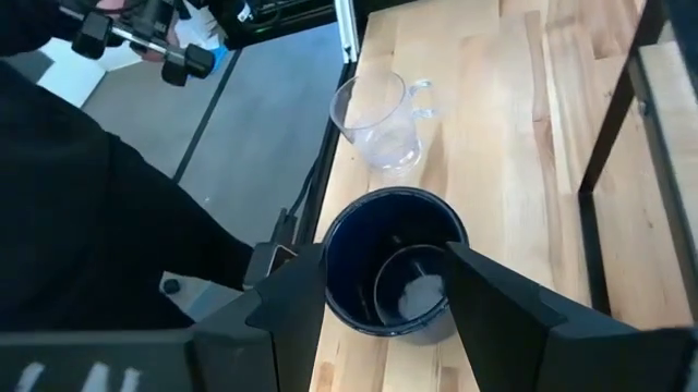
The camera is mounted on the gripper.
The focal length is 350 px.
The z-distance from the camera to the spot at (645, 319) is 9.2 inches.
The spot at (305, 39) has a depth from the camera of 85.5 inches.
The spot at (317, 134) appears at a camera distance of 66.6 inches.
As the crow flies, the spot at (423, 192) to the spot at (140, 138) is 102.4 inches.
When the spot at (423, 192) and the spot at (525, 37) are compared by camera distance, the farther is the spot at (525, 37).
